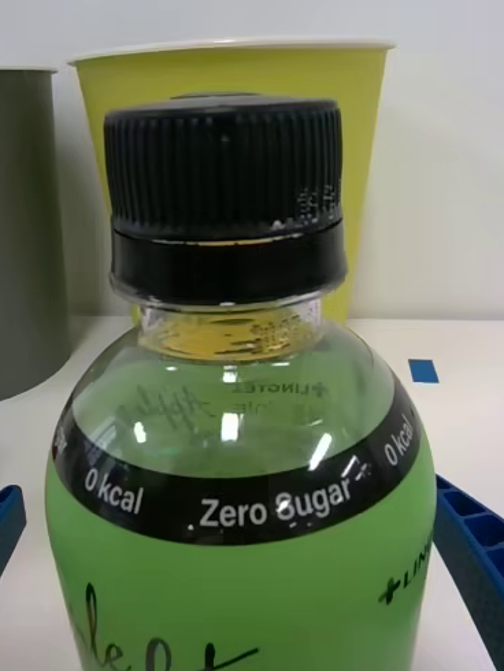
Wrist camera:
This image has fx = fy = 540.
Input: how about the surface at [459, 395], is it farther than 200mm from the camera
Output: Yes
Input: Find the distance between the surface at [295, 663] and the surface at [459, 395]. Answer in millimeters.
Output: 357mm
Input: How far is the bottle near [238, 545] from me, looking through this camera, in millimeters?
Output: 61mm
